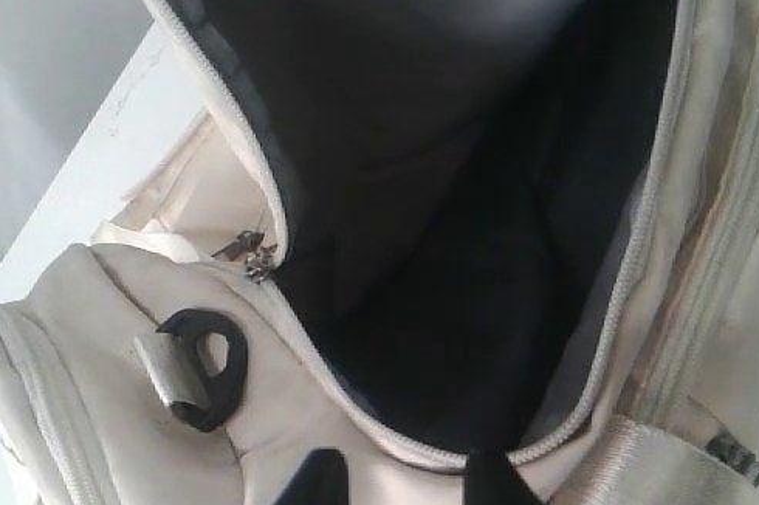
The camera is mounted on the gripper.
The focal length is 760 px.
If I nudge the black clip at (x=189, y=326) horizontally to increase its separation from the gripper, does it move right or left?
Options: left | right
left
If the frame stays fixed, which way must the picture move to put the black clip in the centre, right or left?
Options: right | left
right
